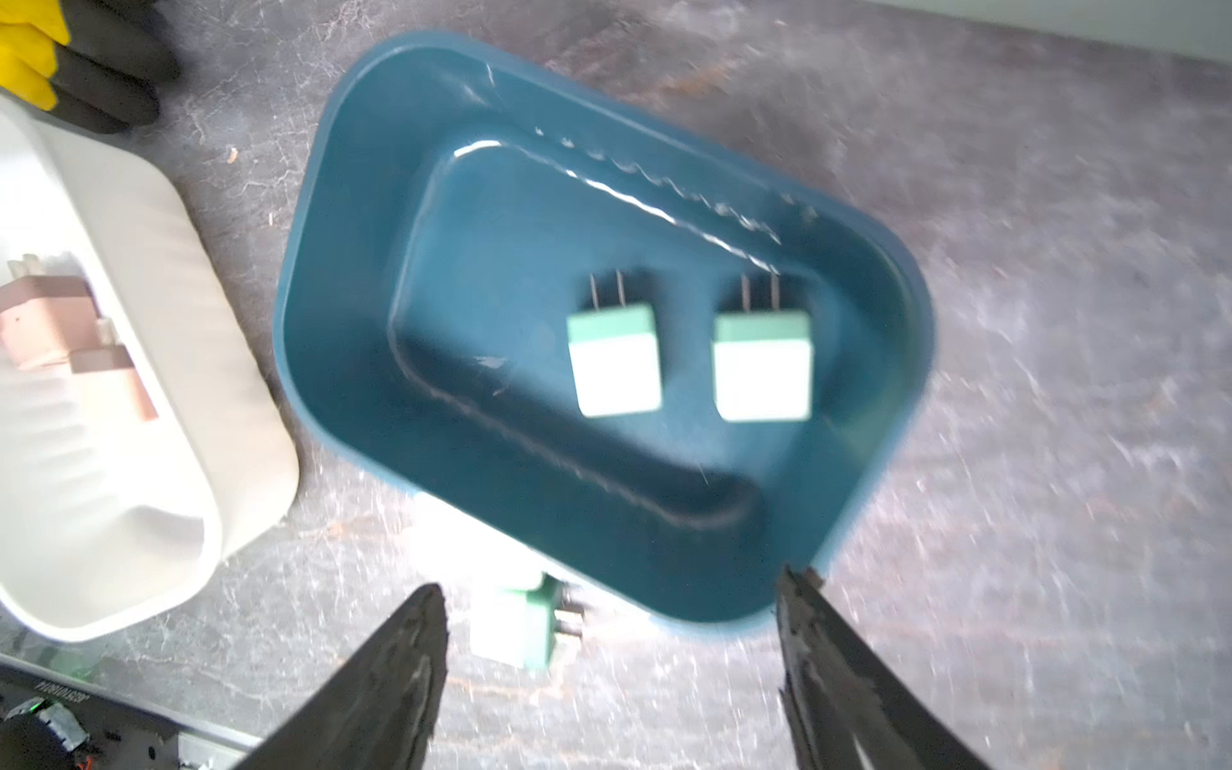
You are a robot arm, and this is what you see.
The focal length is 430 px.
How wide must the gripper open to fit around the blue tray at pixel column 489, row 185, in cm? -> 16.5
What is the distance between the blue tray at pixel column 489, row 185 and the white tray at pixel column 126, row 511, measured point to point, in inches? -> 12.8
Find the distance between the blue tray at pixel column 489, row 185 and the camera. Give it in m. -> 0.230
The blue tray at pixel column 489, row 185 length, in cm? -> 25.1
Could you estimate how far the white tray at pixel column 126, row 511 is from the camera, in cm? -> 29.2
